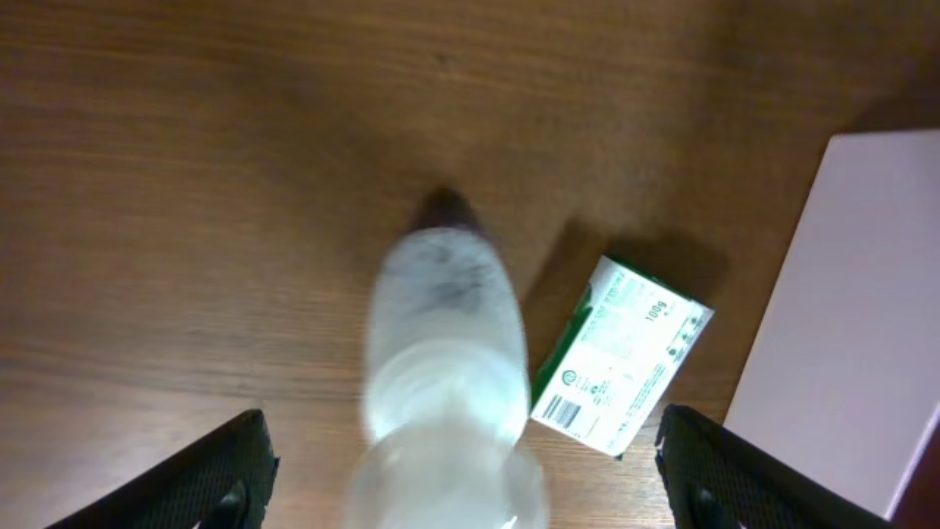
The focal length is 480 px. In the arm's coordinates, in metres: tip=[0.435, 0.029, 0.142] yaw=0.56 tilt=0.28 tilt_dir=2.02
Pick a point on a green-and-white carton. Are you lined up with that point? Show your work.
Green-and-white carton: pixel (635, 328)
Going straight down, the gripper lands at: (461, 280)
Offset right in the image: about 0.081 m
Offset up in the image: about -0.018 m
Image right, in the arm's axes = (cos(yaw), sin(yaw)) = (cos(0.56), sin(0.56)) = (0.847, 0.531)
Image up, in the arm's axes = (-sin(yaw), cos(yaw)) = (-0.531, 0.847)
Move = offset right * image right + offset up * image up = 0.081 * (0.847, 0.531) + (-0.018) * (-0.531, 0.847) = (0.078, 0.028) m
Target = tip + move = (0.435, 0.029) + (0.078, 0.028) = (0.513, 0.057) m
Distance to move = sqrt(0.078^2 + 0.028^2) = 0.083 m
Lined up (within 0.02 m)? 0.083 >= 0.02, so no
